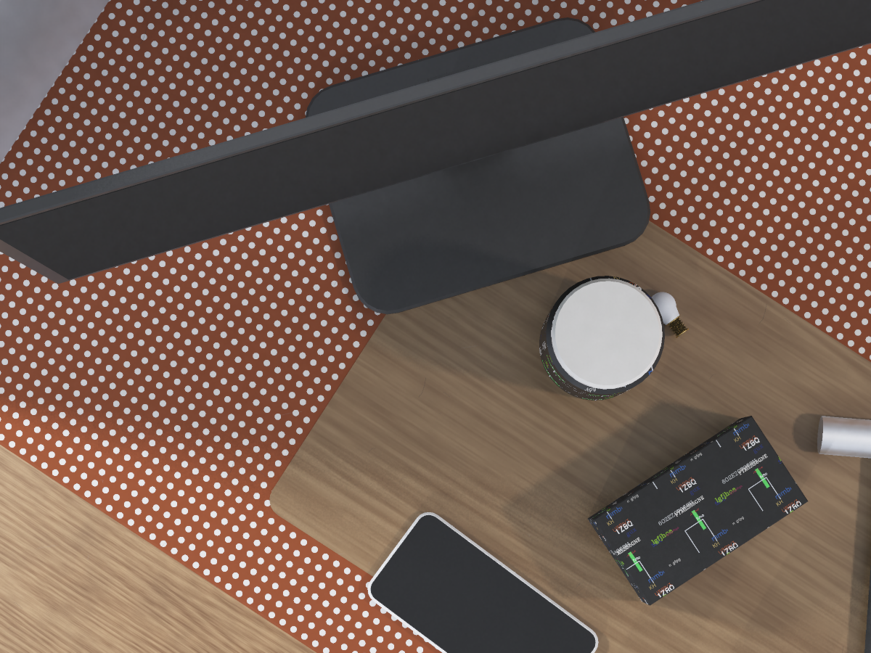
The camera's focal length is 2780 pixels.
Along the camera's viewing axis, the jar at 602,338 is 1.84 meters out.
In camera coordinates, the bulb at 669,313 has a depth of 1.97 meters.
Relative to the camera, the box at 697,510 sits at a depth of 1.91 meters.
